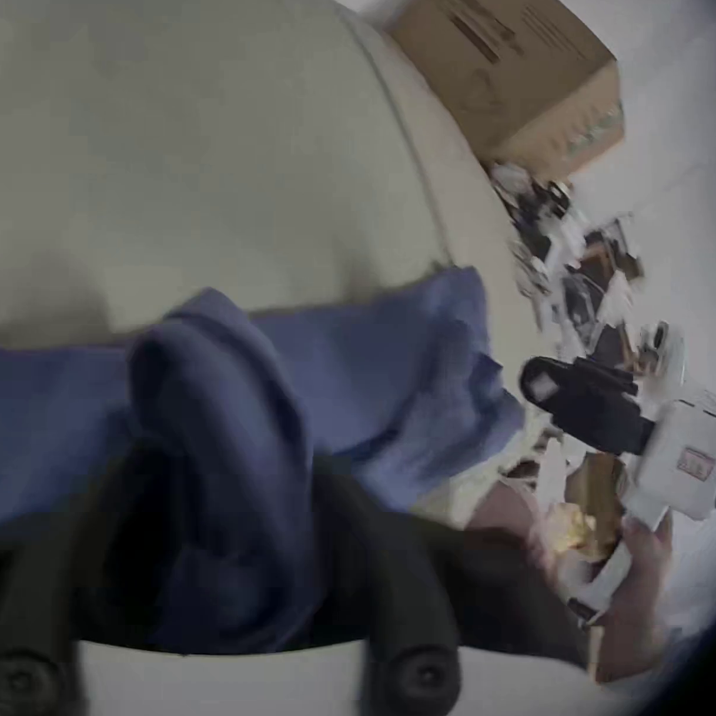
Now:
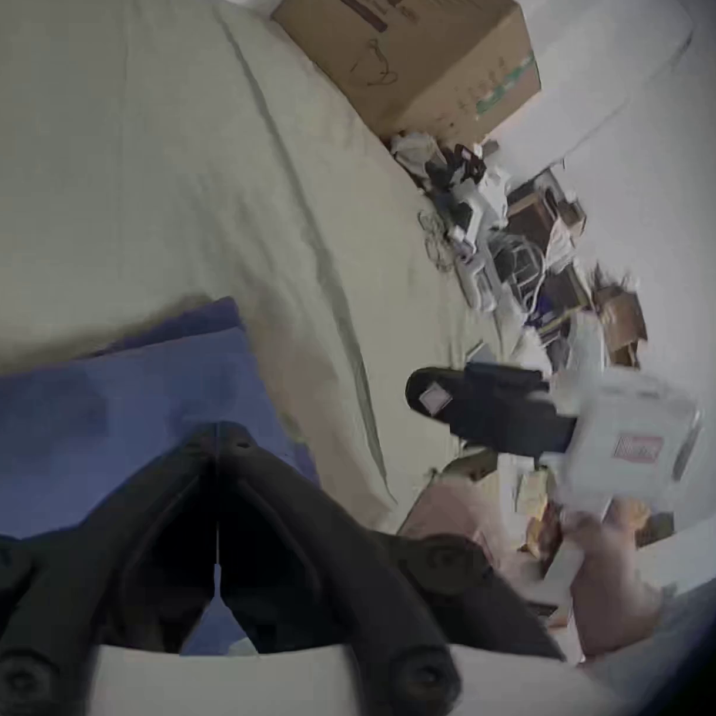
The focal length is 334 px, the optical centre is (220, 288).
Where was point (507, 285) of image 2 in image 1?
[572, 323]
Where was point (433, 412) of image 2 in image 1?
[539, 399]
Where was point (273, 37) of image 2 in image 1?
[390, 49]
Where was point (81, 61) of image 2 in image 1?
[251, 32]
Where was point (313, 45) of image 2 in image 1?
[424, 63]
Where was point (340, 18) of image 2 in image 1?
[453, 42]
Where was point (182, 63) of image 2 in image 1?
[331, 57]
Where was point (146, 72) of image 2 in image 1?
[306, 57]
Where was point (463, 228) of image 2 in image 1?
[542, 261]
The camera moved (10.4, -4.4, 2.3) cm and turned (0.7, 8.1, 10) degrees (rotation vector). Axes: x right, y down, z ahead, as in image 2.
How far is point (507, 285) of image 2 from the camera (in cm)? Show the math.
In image 1: (572, 323)
Lens distortion: too large to triangulate
Estimated depth ≈ 63.4 cm
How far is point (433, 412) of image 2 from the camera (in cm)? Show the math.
In image 1: (539, 399)
Lens distortion: too large to triangulate
Estimated depth ≈ 19.5 cm
